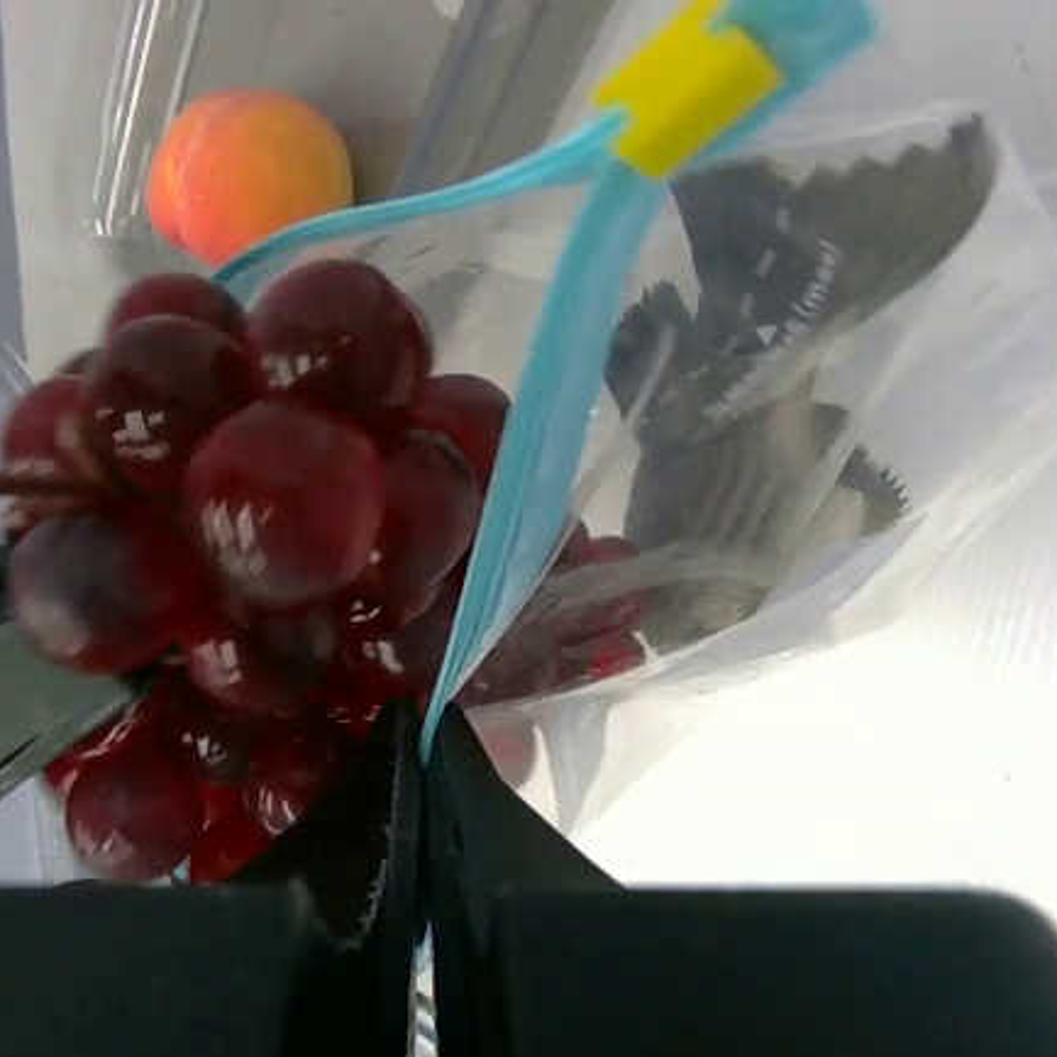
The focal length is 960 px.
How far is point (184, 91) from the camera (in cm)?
46.1
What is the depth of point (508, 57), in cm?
33.6
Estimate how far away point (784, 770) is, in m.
0.322
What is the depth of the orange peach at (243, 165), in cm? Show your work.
Physical size: about 7.8 cm
Opposite edges: (147, 211), (330, 125)
Size in pixels = sqrt((330 - 147)^2 + (211 - 125)^2) = 202 px
Depth = focal length * physical size / size in pixels = 960 * 7.8 / 202 = 37.1 cm
